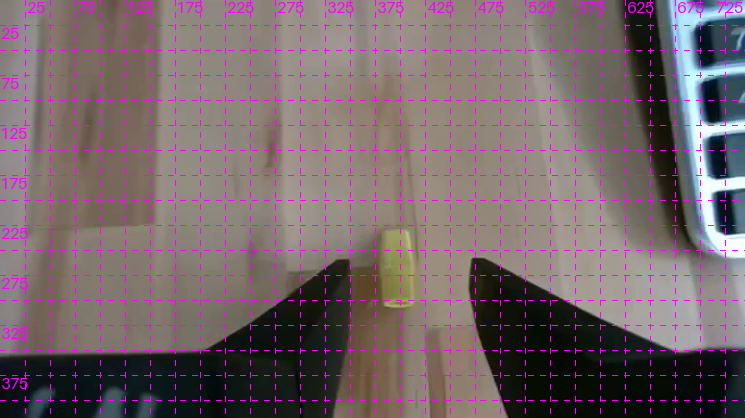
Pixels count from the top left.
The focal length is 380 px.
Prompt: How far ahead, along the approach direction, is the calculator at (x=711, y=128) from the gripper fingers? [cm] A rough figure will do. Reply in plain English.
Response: 2 centimeters in the pointing direction.

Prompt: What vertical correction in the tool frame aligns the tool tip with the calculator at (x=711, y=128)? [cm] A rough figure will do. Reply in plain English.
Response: Roughly 4 centimeters up.

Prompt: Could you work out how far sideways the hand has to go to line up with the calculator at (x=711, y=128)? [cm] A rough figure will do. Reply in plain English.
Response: Roughly 9 centimeters right.

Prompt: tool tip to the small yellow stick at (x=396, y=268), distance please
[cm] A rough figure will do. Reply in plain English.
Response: 1 centimeter in a straight line.

